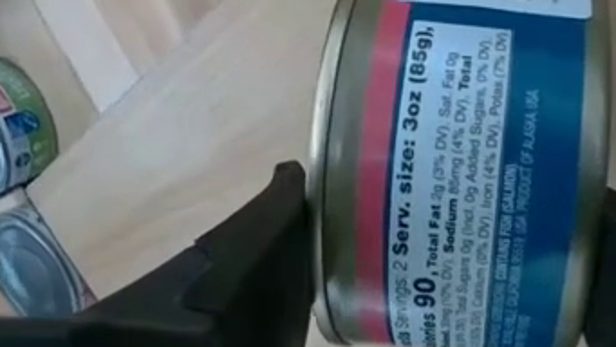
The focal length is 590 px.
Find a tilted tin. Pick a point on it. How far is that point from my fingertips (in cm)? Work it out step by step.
Where the fingertips would meet: pixel (438, 194), depth: about 10.9 cm
Tilted tin: pixel (457, 158), depth: about 8.3 cm
Ahead = object depth - fingertip depth = 8.3 - 10.9 = -2.6 cm
Right of the fingertips: about 0.0 cm
Down from the fingertips: about -1.0 cm
Distance = sqrt(ahead^2 + right^2 + down^2) = sqrt((-2.6)^2 + 0.0^2 + (-1.0)^2) = 2.8 cm
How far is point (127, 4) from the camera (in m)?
0.285
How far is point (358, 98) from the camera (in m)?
0.087
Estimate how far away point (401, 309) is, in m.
0.091
